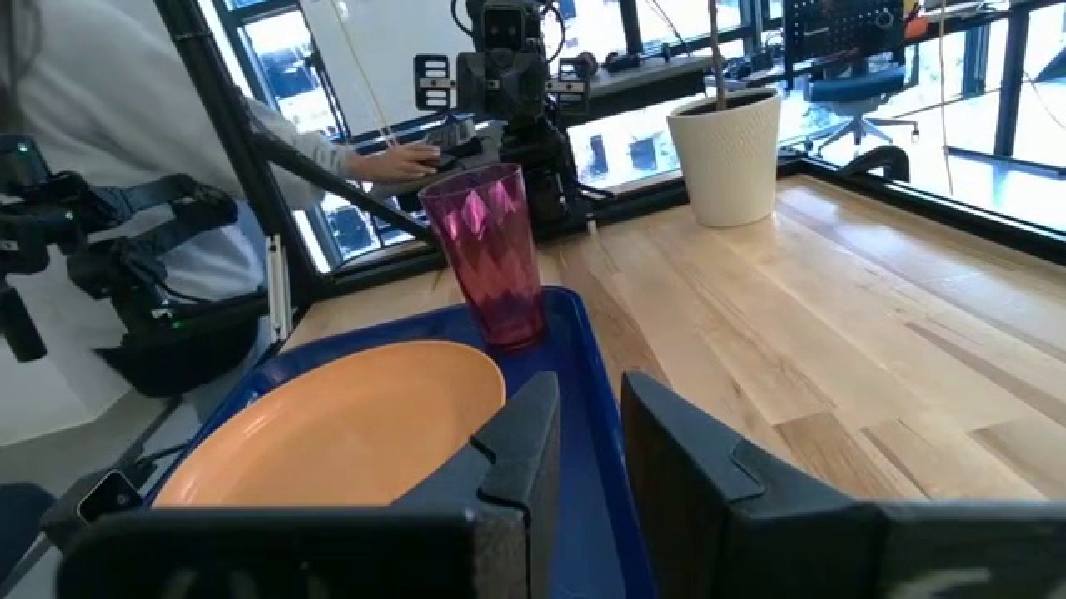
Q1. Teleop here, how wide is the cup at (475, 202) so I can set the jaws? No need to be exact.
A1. 74 millimeters

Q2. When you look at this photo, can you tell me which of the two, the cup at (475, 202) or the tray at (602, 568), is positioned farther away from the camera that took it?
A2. the cup

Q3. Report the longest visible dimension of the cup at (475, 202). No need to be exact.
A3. 164 millimeters

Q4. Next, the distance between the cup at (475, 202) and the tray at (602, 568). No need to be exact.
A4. 282 millimeters

